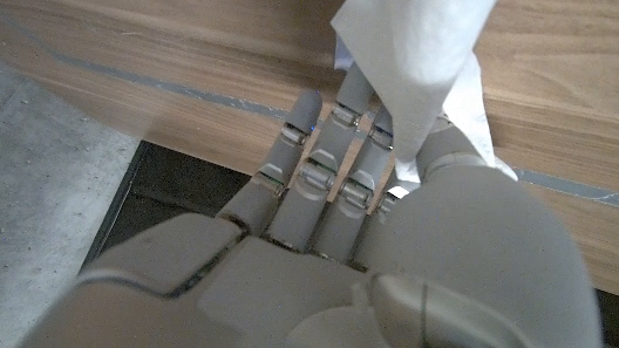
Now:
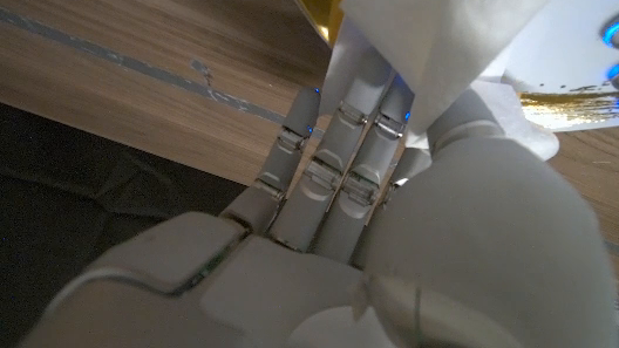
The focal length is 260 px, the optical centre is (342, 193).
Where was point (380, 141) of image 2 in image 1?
moved
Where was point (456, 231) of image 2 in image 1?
moved
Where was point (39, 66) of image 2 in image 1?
[243, 133]
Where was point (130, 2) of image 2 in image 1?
[334, 71]
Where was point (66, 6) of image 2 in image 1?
[279, 86]
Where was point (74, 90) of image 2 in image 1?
[260, 148]
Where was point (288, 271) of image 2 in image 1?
moved
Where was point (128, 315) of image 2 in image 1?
on the gripper
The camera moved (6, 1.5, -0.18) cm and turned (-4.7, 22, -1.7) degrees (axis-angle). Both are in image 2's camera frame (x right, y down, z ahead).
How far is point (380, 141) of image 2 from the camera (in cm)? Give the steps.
Same point in image 1: it moved, so can't triangulate
Estimated depth: about 10.6 cm
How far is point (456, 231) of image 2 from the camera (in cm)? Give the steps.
Same point in image 1: it moved, so can't triangulate
Estimated depth: about 5.4 cm
